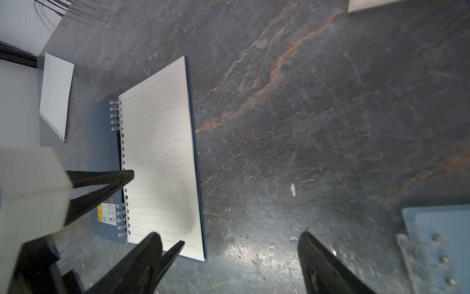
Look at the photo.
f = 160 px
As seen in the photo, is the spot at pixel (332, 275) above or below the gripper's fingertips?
below
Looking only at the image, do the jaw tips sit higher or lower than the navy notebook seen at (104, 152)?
lower
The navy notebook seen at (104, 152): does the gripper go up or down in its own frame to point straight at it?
down
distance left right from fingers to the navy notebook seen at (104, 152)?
left by 22.3 cm
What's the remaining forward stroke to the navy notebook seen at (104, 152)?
around 18.9 cm
